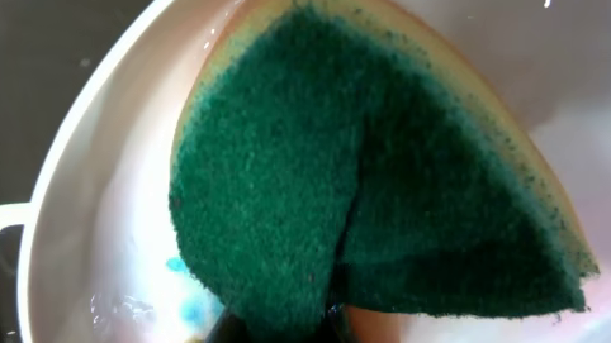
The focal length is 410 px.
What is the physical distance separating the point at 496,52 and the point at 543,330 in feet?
0.307

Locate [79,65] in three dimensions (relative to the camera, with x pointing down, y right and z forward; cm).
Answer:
(-1.9, -4.1, 7.1)

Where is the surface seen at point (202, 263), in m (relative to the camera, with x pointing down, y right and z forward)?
(0.017, -0.019, 0.074)

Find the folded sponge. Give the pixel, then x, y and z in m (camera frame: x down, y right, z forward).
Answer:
(363,181), at (0.002, 0.010, 0.071)

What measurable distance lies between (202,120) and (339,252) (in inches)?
1.29

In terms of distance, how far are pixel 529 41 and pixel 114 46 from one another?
0.079 metres

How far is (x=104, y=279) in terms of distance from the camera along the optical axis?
0.090m

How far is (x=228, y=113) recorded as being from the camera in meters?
0.068

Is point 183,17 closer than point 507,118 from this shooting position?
Yes

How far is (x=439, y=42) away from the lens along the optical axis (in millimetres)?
75

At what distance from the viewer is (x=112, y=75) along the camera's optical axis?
0.225 feet

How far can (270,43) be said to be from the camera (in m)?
0.065

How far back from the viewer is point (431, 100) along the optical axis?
0.068 metres

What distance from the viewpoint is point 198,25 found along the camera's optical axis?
0.228 feet

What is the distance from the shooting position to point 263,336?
7.0 cm

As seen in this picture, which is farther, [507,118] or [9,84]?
[507,118]
